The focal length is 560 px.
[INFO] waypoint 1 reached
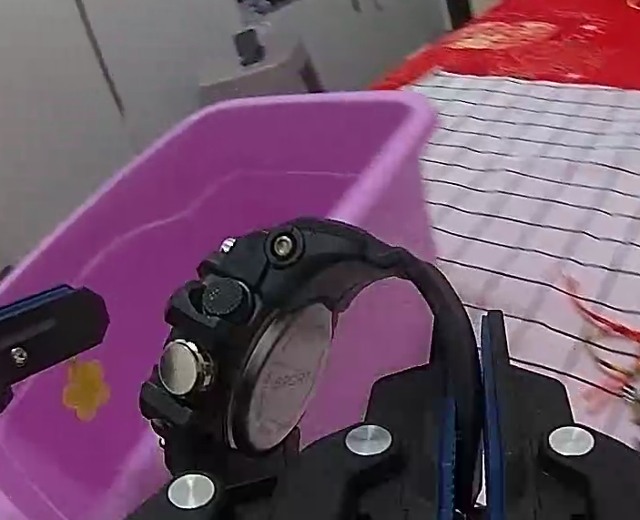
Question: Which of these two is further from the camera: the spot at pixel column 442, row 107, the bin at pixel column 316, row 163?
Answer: The spot at pixel column 442, row 107.

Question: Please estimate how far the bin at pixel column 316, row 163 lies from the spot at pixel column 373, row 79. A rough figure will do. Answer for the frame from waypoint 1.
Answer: 1899 mm.

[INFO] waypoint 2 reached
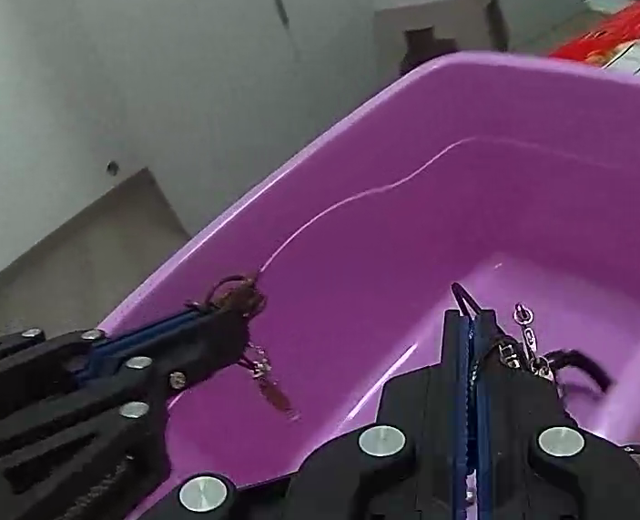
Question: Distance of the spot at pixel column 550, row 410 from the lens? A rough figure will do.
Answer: 88 mm.

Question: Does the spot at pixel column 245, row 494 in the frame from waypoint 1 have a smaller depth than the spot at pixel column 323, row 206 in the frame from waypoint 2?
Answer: Yes.

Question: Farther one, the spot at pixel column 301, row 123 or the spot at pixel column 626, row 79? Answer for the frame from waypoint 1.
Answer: The spot at pixel column 626, row 79.

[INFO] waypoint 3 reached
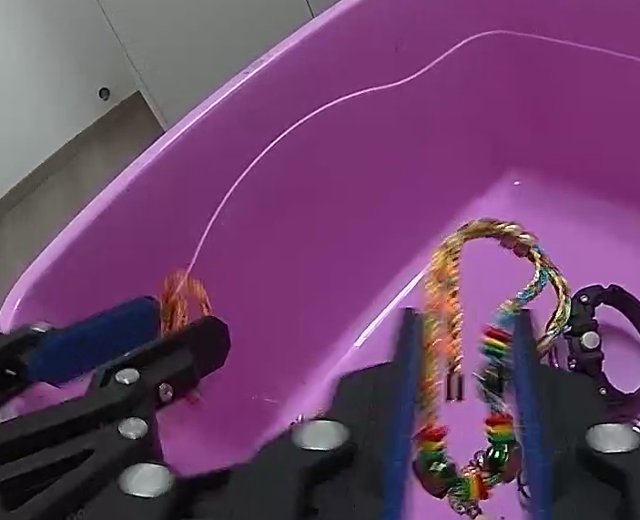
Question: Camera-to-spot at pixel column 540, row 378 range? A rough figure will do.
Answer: 96 mm.

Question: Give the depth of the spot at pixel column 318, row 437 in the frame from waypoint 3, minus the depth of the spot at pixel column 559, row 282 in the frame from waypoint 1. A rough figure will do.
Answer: -348 mm.

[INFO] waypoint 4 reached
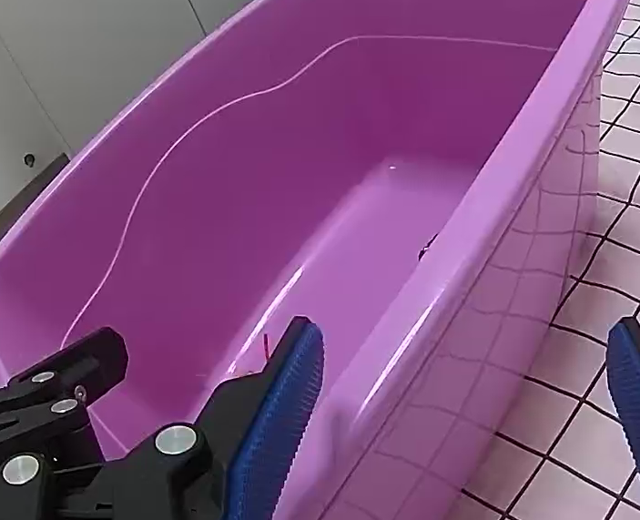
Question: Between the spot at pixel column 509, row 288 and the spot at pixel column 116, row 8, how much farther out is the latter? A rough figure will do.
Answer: 1109 mm.

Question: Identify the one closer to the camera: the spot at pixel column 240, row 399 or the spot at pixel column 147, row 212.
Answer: The spot at pixel column 240, row 399.

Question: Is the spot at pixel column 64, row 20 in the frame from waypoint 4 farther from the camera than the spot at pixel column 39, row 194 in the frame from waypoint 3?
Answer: No.

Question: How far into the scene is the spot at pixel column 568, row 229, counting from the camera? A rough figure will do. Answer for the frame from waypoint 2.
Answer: 389 mm.

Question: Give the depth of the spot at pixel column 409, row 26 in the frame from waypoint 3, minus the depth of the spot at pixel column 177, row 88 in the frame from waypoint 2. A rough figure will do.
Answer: -1153 mm.

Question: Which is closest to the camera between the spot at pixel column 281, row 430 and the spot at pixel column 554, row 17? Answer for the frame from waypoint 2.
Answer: The spot at pixel column 281, row 430.

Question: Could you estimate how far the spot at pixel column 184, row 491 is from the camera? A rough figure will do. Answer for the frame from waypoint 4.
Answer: 83 mm.

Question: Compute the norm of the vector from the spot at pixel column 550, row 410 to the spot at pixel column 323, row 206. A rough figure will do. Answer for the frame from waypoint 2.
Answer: 291 mm.

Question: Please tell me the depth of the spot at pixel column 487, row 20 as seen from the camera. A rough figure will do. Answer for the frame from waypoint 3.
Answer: 317 mm.

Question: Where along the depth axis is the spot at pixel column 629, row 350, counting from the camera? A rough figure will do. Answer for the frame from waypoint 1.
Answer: 360 mm.

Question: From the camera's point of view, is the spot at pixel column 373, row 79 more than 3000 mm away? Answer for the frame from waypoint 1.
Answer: No.

